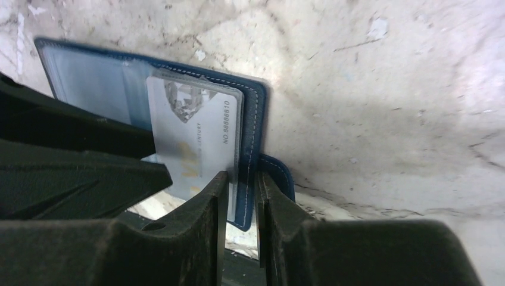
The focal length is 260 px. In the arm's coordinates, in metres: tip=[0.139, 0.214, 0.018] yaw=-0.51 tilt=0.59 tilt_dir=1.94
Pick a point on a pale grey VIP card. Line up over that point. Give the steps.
Pale grey VIP card: at (195, 105)
Going straight down, the gripper lands at: (245, 173)
Offset right in the picture ≈ -0.027 m
Offset up in the picture ≈ 0.040 m
Picture right, in the arm's axes = (cos(yaw), sin(yaw)) = (cos(-0.51), sin(-0.51)) = (0.873, -0.488)
Picture up, in the arm's axes = (-sin(yaw), cos(yaw)) = (0.488, 0.873)
Move = offset right × picture right + offset up × picture up = -0.027 × (0.873, -0.488) + 0.040 × (0.488, 0.873) = (-0.004, 0.048) m
Target = tip + move = (0.139, 0.214) + (-0.004, 0.048) = (0.135, 0.262) m
Length of the move = √((-0.004)² + 0.048²) = 0.048 m
Lined up before moving (within 0.02 m)? 0.048 ≥ 0.02, so no
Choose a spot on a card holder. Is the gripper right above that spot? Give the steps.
Card holder: at (97, 75)
Going straight down, the gripper lands at: (245, 173)
Offset right in the picture ≈ -0.106 m
Offset up in the picture ≈ 0.047 m
Picture right, in the arm's axes = (cos(yaw), sin(yaw)) = (cos(-0.51), sin(-0.51)) = (0.873, -0.488)
Picture up, in the arm's axes = (-sin(yaw), cos(yaw)) = (0.488, 0.873)
Move = offset right × picture right + offset up × picture up = -0.106 × (0.873, -0.488) + 0.047 × (0.488, 0.873) = (-0.070, 0.093) m
Target = tip + move = (0.139, 0.214) + (-0.070, 0.093) = (0.069, 0.307) m
Length of the move = √((-0.070)² + 0.093²) = 0.116 m
Lined up (within 0.02 m)? 0.116 ≥ 0.02, so no
